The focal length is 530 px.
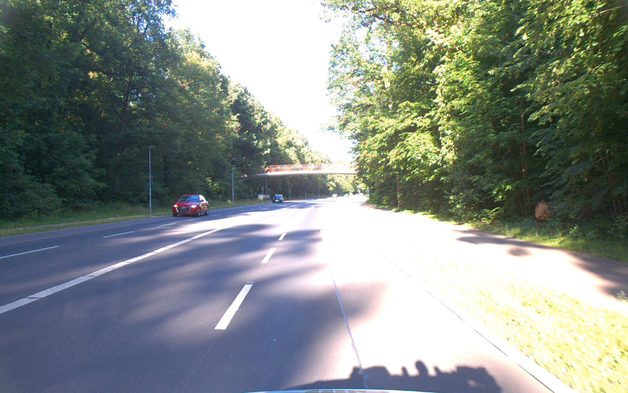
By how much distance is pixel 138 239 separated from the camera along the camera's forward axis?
17012 millimetres

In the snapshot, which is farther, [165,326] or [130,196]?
[130,196]

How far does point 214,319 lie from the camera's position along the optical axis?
6.45 metres

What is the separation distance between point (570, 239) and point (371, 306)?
402 inches

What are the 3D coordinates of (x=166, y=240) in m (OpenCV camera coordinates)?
(-4.82, 1.44, 16.70)

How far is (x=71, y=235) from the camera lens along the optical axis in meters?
18.3

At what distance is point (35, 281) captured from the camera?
353 inches

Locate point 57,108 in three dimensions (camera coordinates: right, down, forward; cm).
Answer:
(-1767, -543, 3561)

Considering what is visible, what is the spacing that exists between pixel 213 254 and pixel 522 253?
7.96 meters

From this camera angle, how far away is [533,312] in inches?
256

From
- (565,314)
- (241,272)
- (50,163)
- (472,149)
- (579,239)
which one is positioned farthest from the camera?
(50,163)

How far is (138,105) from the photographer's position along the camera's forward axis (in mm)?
47921

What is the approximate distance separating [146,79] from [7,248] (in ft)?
92.5

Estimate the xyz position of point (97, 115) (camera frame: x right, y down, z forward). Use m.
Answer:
(-20.72, -6.93, 49.43)

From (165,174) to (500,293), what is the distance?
5466 cm

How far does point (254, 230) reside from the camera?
71.9 feet

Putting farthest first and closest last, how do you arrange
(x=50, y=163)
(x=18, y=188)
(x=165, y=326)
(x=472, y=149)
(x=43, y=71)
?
(x=50, y=163) → (x=18, y=188) → (x=43, y=71) → (x=472, y=149) → (x=165, y=326)

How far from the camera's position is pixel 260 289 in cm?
855

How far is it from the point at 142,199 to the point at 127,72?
13.3m

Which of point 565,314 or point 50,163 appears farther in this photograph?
point 50,163

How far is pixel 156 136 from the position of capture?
43214mm

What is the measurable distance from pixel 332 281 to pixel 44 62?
2134 cm

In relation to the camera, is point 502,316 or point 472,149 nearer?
point 502,316
